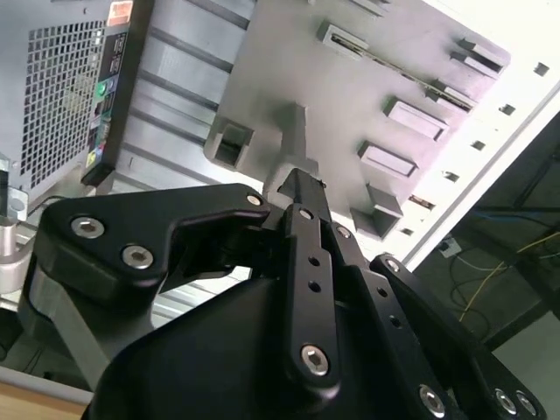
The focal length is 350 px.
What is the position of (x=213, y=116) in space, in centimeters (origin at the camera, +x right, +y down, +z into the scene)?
(-6.4, -8.9, 34.0)

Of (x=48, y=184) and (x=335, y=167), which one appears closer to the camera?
(x=48, y=184)

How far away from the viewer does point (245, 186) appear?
12.3cm

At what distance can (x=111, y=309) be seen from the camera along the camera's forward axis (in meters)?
0.07

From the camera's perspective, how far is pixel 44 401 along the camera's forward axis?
0.89 m

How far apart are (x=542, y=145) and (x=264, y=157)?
3.954 ft

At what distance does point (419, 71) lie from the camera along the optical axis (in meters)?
0.30

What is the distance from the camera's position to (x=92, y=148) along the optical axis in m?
0.32

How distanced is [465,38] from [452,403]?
0.31 metres

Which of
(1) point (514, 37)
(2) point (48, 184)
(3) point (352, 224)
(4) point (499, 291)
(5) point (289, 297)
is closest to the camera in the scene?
(5) point (289, 297)

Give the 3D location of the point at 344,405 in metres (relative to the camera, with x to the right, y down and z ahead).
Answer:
(0.013, 0.038, 0.066)

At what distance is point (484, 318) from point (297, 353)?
1943 mm

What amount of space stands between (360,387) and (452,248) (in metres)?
1.51

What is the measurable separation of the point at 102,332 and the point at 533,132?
1.319 feet

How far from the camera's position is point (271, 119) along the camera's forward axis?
33.3cm

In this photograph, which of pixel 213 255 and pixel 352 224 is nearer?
pixel 213 255

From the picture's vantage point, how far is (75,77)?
0.23 meters

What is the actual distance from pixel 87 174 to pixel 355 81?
264 mm

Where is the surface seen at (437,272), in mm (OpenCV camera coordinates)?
(688, 283, 1499)

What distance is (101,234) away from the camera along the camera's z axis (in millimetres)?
74

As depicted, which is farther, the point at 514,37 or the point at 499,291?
the point at 499,291

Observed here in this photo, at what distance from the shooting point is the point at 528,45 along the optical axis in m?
0.30

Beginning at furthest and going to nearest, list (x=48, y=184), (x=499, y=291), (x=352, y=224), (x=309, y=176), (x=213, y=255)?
1. (x=499, y=291)
2. (x=352, y=224)
3. (x=48, y=184)
4. (x=309, y=176)
5. (x=213, y=255)
